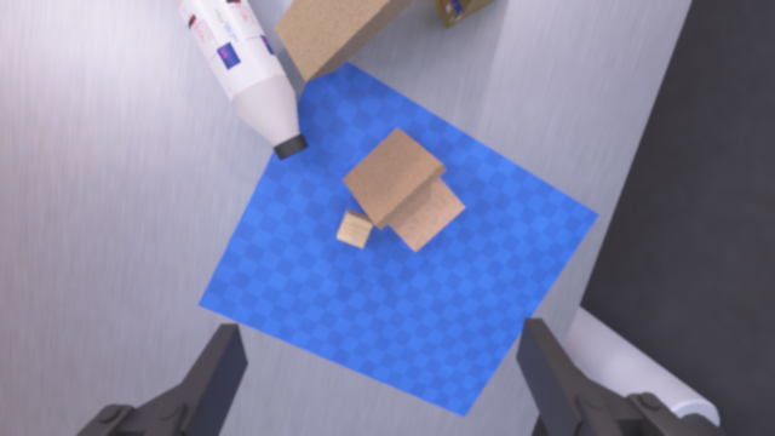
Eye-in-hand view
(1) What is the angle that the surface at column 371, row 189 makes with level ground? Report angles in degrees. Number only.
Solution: 58
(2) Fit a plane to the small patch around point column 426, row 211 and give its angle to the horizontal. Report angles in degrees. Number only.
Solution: 0
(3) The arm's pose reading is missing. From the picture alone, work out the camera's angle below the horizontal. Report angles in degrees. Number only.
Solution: 76
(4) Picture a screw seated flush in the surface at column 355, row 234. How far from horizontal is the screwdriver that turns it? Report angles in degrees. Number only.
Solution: 90
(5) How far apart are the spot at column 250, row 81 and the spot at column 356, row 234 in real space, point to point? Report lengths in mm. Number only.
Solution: 162
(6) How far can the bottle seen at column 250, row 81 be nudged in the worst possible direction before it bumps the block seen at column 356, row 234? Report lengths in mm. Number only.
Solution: 72
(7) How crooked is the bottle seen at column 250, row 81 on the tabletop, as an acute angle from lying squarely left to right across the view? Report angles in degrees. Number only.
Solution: 64
